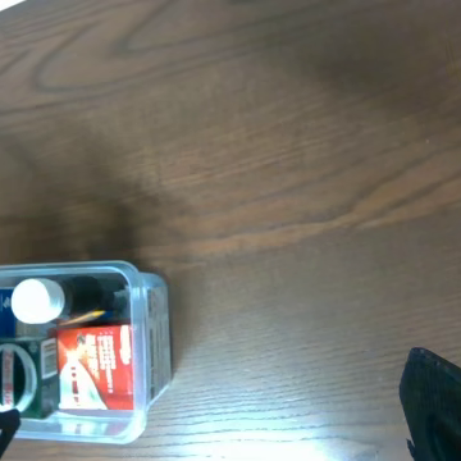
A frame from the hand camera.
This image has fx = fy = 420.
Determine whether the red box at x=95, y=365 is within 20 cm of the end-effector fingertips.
no

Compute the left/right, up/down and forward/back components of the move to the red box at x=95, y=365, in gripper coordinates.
left 8.3 cm, down 17.0 cm, forward 18.8 cm

